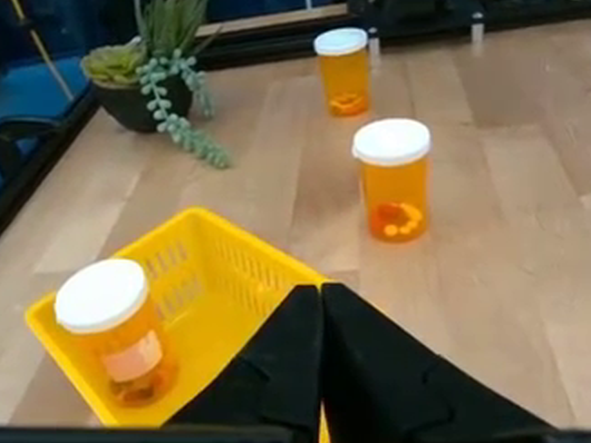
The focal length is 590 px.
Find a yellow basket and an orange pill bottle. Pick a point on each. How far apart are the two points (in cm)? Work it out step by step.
Yellow basket: pixel (220, 275), depth ≈ 35.0 cm
Orange pill bottle: pixel (104, 307), depth ≈ 27.3 cm
Offset in the image plane ≈ 4.9 cm
Depth offset = 35.0 − 27.3 = 7.7 cm
Total distance = √(offset in the image plane² + depth offset²) = √(4.9² + 7.7²) = 9.1 cm
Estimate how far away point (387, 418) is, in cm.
6.7
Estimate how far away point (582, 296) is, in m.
0.31
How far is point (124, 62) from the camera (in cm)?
53.6
